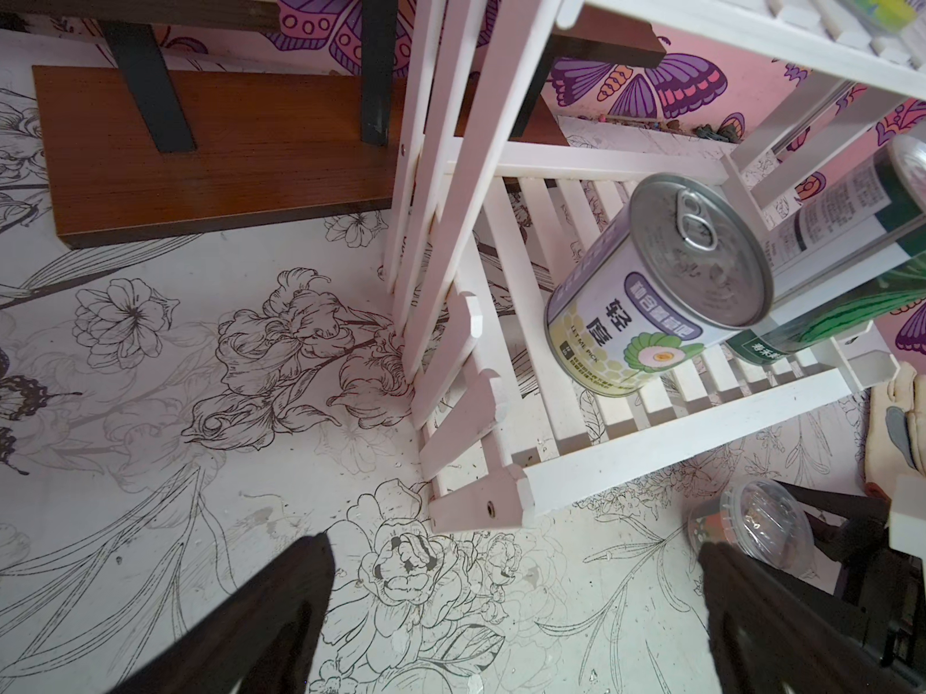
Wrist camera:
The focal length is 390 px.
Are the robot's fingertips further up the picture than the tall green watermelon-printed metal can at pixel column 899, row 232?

No

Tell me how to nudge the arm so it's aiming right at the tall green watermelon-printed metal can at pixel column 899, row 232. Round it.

Right: 7 inches, up: 2 inches

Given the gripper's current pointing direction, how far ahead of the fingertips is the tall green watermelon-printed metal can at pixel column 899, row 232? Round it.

5 inches

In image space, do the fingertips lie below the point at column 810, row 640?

No

